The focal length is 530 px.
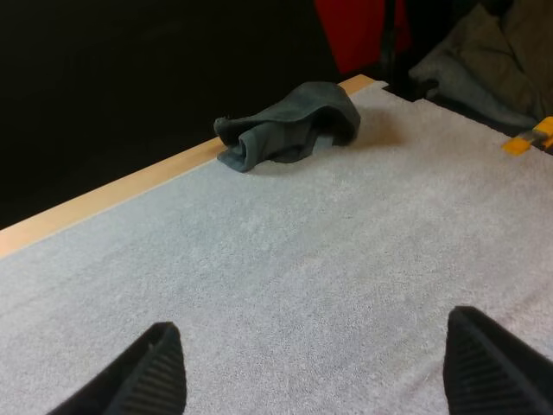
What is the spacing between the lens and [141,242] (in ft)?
2.047

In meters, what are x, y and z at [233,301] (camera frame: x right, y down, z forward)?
(-0.060, 0.088, 0.548)

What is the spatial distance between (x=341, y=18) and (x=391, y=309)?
62.7 centimetres

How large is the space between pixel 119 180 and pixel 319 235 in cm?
29.4

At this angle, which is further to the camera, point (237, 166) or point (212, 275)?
point (237, 166)

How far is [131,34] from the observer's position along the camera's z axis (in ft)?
2.499

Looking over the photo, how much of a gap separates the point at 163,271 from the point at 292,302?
5.98 inches

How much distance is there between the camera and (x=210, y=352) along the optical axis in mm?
502

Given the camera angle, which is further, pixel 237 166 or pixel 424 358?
pixel 237 166

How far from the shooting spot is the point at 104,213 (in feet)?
2.197

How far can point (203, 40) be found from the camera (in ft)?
2.706

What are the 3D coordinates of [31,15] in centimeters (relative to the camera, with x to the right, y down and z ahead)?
(-33.5, -26.0, 68.3)

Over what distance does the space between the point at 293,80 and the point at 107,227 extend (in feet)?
1.439

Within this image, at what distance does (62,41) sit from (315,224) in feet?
1.400

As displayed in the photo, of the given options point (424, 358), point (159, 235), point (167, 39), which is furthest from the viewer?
point (167, 39)

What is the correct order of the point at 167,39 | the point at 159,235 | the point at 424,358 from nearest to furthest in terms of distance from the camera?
the point at 424,358 < the point at 159,235 < the point at 167,39

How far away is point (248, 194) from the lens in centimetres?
68.4

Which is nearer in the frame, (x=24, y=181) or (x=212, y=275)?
(x=212, y=275)

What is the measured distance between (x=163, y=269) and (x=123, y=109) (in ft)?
0.985

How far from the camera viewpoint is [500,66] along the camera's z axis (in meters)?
0.999

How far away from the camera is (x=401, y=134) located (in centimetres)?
78.1

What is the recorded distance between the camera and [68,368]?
49.6 cm

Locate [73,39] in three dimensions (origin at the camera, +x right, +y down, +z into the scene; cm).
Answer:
(-29.7, -24.1, 72.3)
